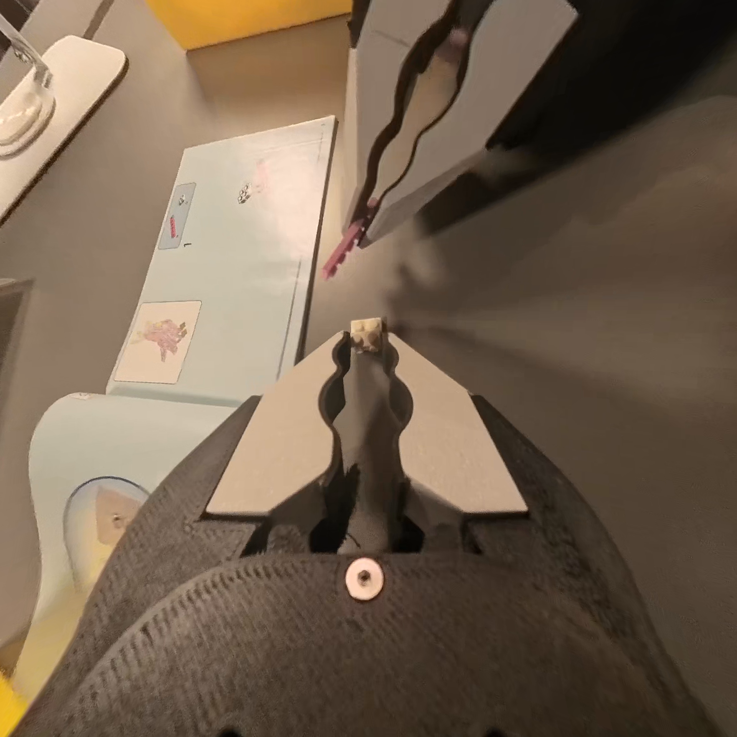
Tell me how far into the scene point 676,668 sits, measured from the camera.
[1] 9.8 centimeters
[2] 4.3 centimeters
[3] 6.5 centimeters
[1]
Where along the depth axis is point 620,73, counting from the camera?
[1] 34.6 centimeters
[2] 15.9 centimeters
[2]
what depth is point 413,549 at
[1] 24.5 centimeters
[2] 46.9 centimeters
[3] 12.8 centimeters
[3]
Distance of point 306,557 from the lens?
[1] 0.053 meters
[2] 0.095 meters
[1]
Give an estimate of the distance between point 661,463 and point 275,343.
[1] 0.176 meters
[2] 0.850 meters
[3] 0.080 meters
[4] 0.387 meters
[1]
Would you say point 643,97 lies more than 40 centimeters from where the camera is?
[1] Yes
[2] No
[2]
